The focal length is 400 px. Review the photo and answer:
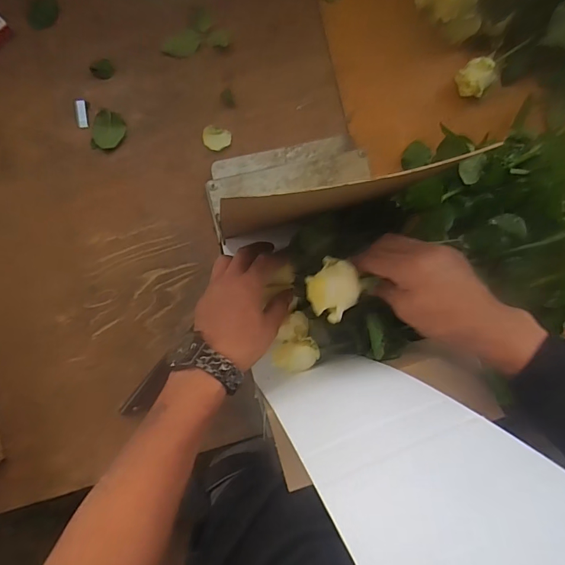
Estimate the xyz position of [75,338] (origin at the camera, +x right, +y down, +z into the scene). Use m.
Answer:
(-0.264, 0.071, 0.516)

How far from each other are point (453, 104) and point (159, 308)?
50.9cm

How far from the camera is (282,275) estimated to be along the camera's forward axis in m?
0.463

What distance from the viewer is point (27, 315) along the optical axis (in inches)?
19.87

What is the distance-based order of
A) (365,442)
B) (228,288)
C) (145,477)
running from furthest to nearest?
(228,288) > (145,477) > (365,442)

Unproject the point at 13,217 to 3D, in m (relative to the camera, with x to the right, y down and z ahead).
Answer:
(-0.336, -0.082, 0.507)

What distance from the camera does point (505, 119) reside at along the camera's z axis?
58.7cm

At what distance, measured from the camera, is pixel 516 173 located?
0.501 meters

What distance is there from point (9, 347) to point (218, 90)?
42.3 centimetres

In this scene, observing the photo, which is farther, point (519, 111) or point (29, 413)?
point (519, 111)

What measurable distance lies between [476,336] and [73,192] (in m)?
0.493

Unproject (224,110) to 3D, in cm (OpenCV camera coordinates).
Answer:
(-7.8, -23.0, 54.1)

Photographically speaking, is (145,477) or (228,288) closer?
(145,477)

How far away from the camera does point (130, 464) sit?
31.5cm

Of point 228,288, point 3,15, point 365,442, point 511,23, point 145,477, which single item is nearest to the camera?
point 365,442

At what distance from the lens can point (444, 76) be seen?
1.911 ft

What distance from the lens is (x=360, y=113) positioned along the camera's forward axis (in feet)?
1.881

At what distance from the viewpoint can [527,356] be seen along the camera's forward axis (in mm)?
327

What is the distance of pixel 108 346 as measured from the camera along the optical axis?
20.57 inches

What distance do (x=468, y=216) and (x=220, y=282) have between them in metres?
0.298

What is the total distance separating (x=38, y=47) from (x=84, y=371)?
41.8cm

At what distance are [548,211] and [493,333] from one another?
243 mm

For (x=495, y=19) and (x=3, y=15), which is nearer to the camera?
(x=3, y=15)
